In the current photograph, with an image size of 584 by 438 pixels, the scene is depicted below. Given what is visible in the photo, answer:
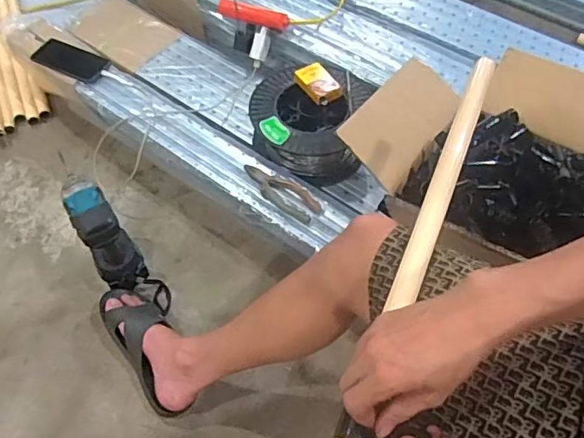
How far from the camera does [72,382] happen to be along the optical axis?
0.937 meters

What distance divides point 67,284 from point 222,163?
384 millimetres

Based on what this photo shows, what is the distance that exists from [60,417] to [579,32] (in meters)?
1.485

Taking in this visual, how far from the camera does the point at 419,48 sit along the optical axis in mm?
1257

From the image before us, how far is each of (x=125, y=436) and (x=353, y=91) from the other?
0.741 metres

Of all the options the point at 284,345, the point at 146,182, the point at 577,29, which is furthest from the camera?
the point at 577,29

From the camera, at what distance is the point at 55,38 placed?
46.26 inches

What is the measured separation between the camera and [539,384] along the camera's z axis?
0.450 metres

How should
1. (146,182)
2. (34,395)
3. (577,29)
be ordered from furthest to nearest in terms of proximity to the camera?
(577,29) > (146,182) > (34,395)

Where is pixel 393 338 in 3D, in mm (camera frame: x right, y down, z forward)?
(79, 93, 414)

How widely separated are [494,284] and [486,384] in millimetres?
118

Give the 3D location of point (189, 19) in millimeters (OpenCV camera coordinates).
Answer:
(-255, -499, 1332)

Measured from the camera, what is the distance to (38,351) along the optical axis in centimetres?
97.2

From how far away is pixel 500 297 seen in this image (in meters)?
0.399

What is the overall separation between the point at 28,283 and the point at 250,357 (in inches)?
21.20

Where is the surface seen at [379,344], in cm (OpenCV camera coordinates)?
(6.9, 9.8, 41.7)

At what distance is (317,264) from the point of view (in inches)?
25.56

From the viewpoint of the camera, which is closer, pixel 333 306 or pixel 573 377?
pixel 573 377

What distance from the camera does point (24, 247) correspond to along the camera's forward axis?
1077 mm

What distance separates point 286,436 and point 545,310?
59.7 cm

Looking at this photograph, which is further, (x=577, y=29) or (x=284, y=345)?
(x=577, y=29)

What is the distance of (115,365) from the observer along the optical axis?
3.125ft

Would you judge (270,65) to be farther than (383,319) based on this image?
Yes
